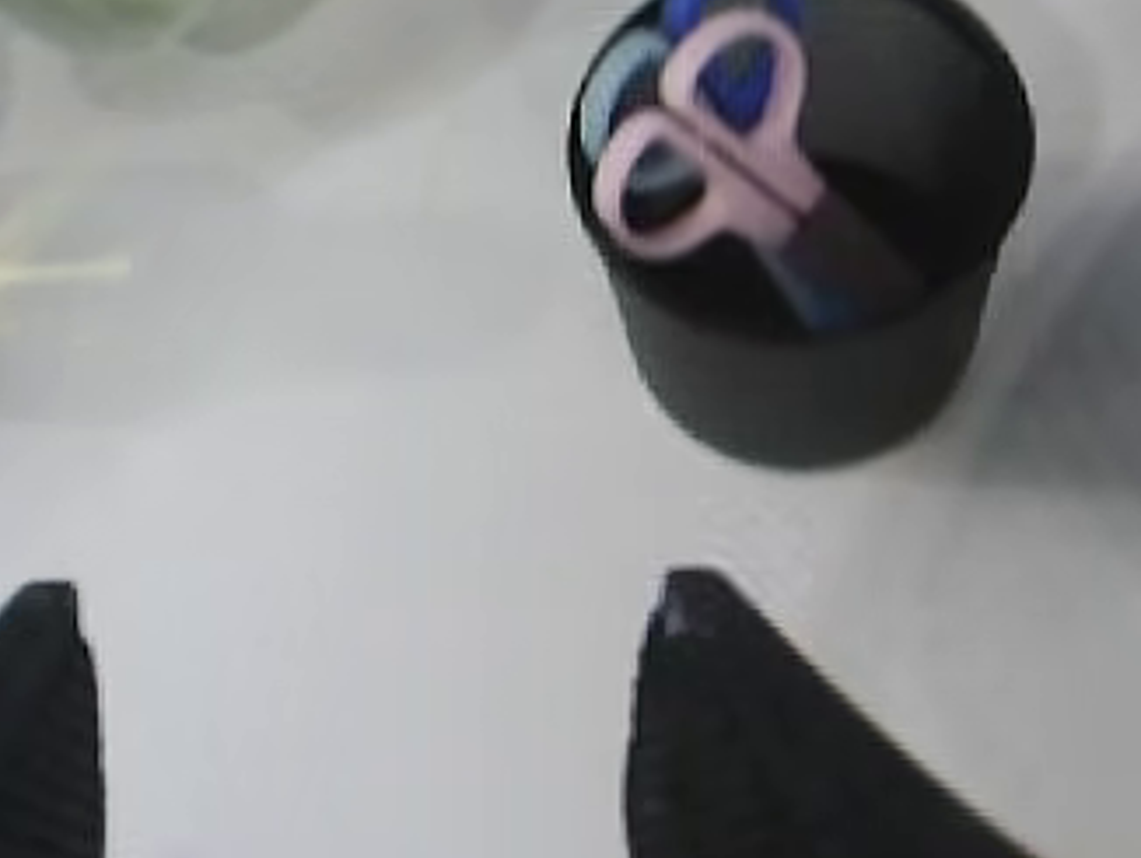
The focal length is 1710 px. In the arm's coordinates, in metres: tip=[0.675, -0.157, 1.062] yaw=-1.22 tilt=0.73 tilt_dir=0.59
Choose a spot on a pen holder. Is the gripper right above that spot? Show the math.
Pen holder: at (820, 390)
Spot straight below the gripper: (598, 712)
Offset right in the image ≈ 0.050 m
Offset up in the image ≈ 0.057 m
Image right, in the arm's axes = (cos(yaw), sin(yaw)) = (cos(-1.22), sin(-1.22)) = (0.344, -0.939)
Image up, in the arm's axes = (-sin(yaw), cos(yaw)) = (0.939, 0.344)
Move = offset right × image right + offset up × image up = 0.050 × (0.344, -0.939) + 0.057 × (0.939, 0.344) = (0.071, -0.027) m
New position = tip + move = (0.675, -0.157) + (0.071, -0.027) = (0.746, -0.184) m
Distance to move = √(0.071² + (-0.027)²) = 0.076 m
Lined up (within 0.02 m)? 0.076 ≥ 0.02, so no
